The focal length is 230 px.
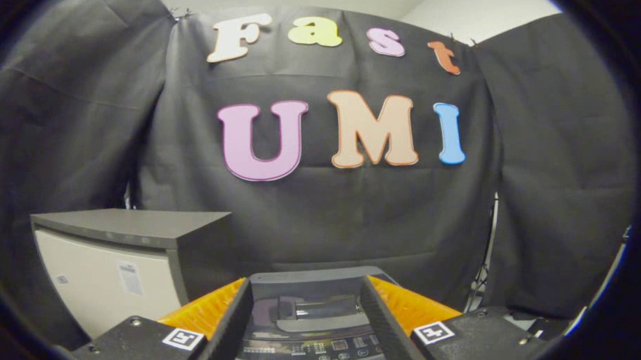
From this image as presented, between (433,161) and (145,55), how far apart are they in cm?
127.3

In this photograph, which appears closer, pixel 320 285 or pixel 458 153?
pixel 320 285

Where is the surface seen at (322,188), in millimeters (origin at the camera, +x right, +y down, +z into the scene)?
(8, 31, 738)

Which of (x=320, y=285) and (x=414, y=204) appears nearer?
(x=320, y=285)

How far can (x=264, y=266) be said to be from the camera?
70.5cm

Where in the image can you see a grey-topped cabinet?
(129, 255)

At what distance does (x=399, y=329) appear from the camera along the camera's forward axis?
0.073 m

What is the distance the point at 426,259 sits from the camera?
0.823 metres

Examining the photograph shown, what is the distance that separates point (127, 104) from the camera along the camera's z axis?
21.36 inches

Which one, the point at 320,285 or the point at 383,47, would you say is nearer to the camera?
the point at 320,285

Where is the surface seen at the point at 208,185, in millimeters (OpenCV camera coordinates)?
(-360, 19, 675)

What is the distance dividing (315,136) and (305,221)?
31.9 centimetres

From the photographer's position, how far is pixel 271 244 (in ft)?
2.316

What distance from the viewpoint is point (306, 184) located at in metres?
0.727

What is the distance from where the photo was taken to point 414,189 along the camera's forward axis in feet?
2.644

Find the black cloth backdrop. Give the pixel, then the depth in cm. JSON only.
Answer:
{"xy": [331, 212], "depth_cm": 74.3}

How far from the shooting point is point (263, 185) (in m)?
0.703

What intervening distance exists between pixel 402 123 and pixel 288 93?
431 millimetres

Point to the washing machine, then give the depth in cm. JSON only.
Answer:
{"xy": [306, 345], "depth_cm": 28.4}

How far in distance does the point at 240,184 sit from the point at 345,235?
398mm
